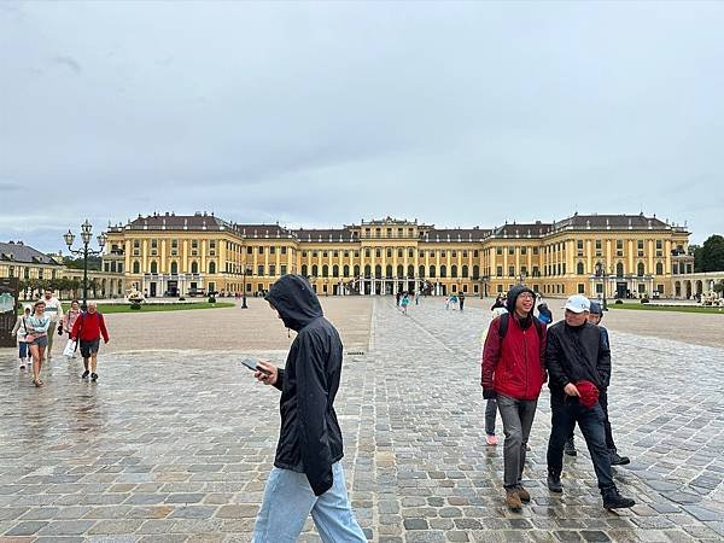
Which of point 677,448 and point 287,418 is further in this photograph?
point 677,448

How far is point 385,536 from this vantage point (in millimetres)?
4012

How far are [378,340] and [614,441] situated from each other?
12.2 meters

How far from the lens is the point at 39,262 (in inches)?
3027

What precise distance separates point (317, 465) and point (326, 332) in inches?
26.1

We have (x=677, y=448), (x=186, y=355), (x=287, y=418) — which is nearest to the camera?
(x=287, y=418)

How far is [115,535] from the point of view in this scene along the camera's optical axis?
3980 mm

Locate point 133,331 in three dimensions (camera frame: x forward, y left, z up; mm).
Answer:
(21797, 8925, -2331)

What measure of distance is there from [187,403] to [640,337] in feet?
54.9

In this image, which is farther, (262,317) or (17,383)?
(262,317)

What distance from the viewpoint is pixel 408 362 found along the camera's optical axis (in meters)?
13.2

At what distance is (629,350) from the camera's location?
15562 mm

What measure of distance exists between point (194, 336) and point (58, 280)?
169ft

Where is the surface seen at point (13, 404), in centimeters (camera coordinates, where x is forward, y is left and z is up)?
(833, 519, -199)

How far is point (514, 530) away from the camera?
4109 mm

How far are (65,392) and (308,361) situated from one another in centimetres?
810

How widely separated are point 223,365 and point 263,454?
7.06m

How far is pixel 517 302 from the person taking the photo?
4645mm

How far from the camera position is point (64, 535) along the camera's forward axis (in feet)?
13.1

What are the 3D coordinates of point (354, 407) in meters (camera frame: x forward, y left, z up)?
(8.29, 0.12, -2.01)

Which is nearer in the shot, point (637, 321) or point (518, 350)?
point (518, 350)

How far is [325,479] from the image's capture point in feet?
9.16

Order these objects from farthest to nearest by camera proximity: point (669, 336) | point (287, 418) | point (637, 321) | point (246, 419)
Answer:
point (637, 321) → point (669, 336) → point (246, 419) → point (287, 418)
